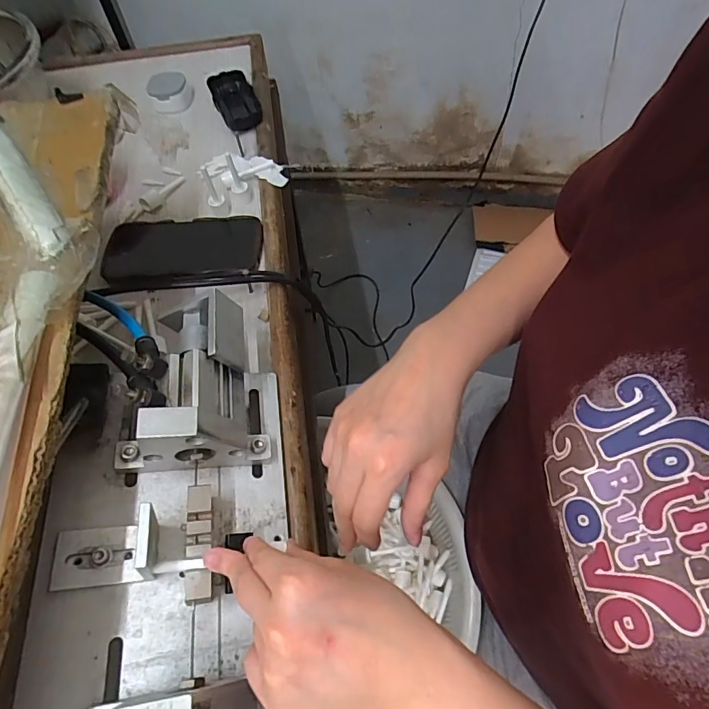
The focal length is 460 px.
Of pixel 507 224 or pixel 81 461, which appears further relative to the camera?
pixel 507 224

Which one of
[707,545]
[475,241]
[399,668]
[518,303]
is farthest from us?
[475,241]

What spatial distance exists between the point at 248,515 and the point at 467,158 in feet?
4.592

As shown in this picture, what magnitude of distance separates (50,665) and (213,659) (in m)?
0.093

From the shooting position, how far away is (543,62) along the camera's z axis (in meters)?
1.090

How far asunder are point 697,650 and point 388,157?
1543 mm

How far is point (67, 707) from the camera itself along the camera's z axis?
10.44 inches

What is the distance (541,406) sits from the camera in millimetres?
267

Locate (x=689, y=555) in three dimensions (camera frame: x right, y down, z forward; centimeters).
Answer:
(13.5, 8.1, 18.7)

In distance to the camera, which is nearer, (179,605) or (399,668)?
(399,668)

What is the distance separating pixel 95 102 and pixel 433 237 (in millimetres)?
1292

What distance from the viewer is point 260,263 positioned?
0.510m

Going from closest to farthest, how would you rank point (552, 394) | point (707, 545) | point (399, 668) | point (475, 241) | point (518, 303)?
point (707, 545) → point (399, 668) → point (552, 394) → point (518, 303) → point (475, 241)

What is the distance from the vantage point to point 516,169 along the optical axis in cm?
144.6

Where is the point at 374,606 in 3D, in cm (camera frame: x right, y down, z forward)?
(1.0, 12.5, 22.9)

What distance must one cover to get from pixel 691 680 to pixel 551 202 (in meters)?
1.653

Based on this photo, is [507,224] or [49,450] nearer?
[49,450]

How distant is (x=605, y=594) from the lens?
0.212 m

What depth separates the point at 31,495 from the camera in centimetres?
24.4

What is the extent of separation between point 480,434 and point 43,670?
16.55 inches

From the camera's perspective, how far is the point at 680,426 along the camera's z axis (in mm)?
201

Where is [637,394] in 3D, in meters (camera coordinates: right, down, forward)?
(0.130, 0.018, 0.212)

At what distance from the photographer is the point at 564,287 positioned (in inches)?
11.04
